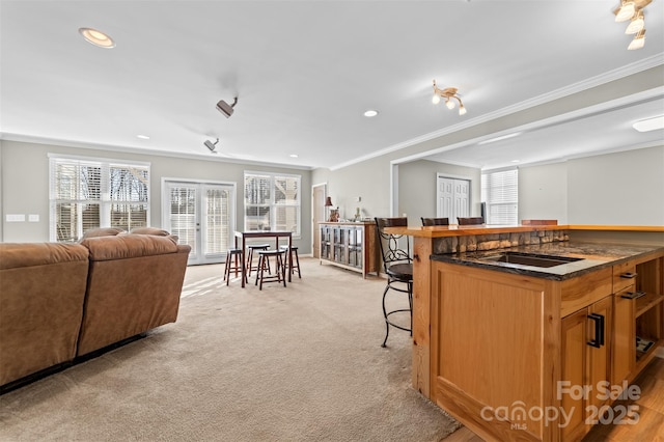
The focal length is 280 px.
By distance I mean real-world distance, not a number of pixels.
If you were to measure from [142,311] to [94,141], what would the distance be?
14.3 ft

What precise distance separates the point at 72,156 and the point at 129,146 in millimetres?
944

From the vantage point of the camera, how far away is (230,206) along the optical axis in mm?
6727

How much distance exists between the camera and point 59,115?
12.1 ft

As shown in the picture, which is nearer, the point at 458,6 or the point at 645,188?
the point at 458,6

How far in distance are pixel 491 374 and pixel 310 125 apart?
3605mm

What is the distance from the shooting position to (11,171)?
4.75 metres

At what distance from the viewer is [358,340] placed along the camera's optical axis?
2.44m

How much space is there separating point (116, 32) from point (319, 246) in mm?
5663

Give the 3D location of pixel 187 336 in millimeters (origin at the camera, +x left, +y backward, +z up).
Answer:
(1335, -2543, -1067)

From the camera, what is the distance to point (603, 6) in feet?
5.66

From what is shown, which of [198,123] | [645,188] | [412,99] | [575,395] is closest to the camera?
[575,395]

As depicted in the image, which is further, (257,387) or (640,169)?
(640,169)

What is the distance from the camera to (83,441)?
133cm

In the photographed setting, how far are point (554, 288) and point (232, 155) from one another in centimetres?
606

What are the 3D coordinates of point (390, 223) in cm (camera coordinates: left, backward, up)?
(-65, -304, -3)

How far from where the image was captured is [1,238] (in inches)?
185

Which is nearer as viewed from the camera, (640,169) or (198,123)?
(198,123)

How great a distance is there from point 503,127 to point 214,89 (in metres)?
3.40

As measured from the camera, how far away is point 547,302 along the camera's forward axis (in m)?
1.12

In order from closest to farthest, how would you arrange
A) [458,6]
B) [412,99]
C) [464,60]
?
[458,6], [464,60], [412,99]

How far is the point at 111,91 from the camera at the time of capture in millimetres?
2947

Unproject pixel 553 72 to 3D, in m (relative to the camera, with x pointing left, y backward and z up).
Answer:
(-2.01, -2.50, 1.35)
